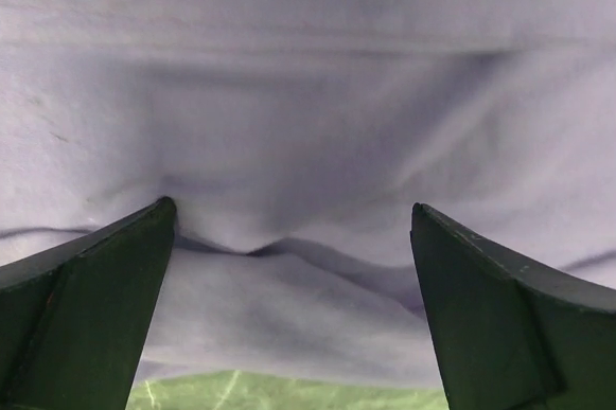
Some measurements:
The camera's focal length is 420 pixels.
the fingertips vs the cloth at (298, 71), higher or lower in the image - Lower.
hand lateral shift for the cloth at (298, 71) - Right: 0.3 centimetres.
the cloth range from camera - 13.1 centimetres.
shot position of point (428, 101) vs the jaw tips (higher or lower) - Higher.
